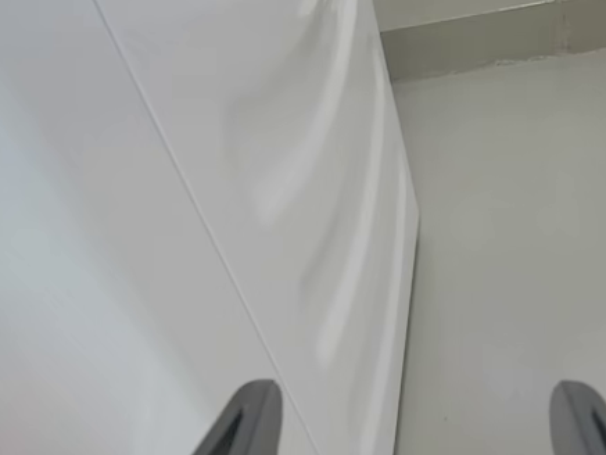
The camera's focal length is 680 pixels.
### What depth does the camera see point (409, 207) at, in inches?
25.0 in.

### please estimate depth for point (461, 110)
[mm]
830 mm.

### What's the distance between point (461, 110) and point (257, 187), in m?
0.589 m.

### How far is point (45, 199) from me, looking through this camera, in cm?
18.8 cm.

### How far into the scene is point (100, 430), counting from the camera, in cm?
26.1 cm.

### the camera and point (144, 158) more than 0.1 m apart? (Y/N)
Y.

